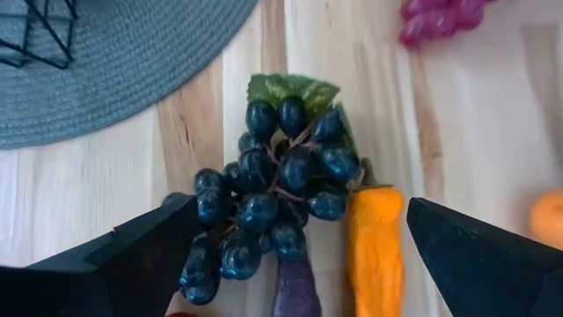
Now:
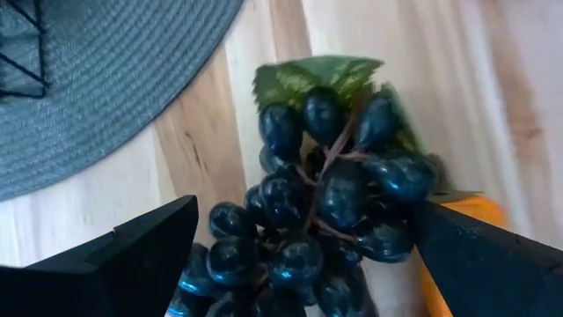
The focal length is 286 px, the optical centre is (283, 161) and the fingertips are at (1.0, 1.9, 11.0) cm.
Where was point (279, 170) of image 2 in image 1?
[254, 148]
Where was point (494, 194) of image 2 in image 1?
[405, 191]
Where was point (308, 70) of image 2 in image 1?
[288, 84]
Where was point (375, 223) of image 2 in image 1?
[319, 191]
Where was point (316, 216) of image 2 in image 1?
[277, 185]
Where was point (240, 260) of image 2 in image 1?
[218, 204]
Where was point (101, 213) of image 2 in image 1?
[98, 172]
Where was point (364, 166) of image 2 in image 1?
[315, 153]
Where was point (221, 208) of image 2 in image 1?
[206, 172]
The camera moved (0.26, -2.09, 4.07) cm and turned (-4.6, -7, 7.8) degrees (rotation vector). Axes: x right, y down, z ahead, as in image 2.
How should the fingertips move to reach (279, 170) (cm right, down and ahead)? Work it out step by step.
Match in image 1: (254, 148)
Lens distortion: small
Without the rotation = (254, 148) rotated by (4.6, 7, -7.8) degrees = (286, 127)
Shift in y = 127 - 170 = -43 px
Pixels from centre = 127 - 161 = -34 px
Depth = (focal length * move down - pixels from centre * move ahead) / shift = (286 * (-2.09) - (-34) * 4.07) / (-43) = (-597.74 - (-138.38)) / (-43) = -459.36 / (-43) = 10.7 cm
Right of the camera = (x - centre x) * depth / focal length = (279 - 283) * 10.7 / 286 = -0.1 cm
Down from the camera = (y - centre y) * depth / focal length = (170 - 161) * 10.7 / 286 = 0.3 cm
From the fingertips = (right, down, depth) - fingertips = (-0.1, 0.3, 10.7) - (1.0, 1.9, 11.0) = (-1.1, -1.6, -0.3) cm
Between the fingers? maybe
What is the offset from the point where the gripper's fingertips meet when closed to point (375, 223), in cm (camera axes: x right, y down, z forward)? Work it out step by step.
Match in image 1: (319, 191)
Lens distortion: small
Without the rotation = (319, 191) rotated by (4.6, 7, -7.8) degrees = (357, 161)
Shift in y = 161 - 223 = -62 px
Pixels from centre = 161 - 161 = 0 px
Depth = (focal length * move down - pixels from centre * move ahead) / shift = (286 * (-2.09) - 0 * 4.07) / (-62) = (-597.74 - 0) / (-62) = -597.74 / (-62) = 9.6 cm
Right of the camera = (x - centre x) * depth / focal length = (375 - 283) * 9.6 / 286 = 3.1 cm
Down from the camera = (y - centre y) * depth / focal length = (223 - 161) * 9.6 / 286 = 2.1 cm
From the fingertips = (right, down, depth) - fingertips = (3.1, 2.1, 9.6) - (1.0, 1.9, 11.0) = (2.1, 0.2, -1.4) cm
Between the fingers? maybe
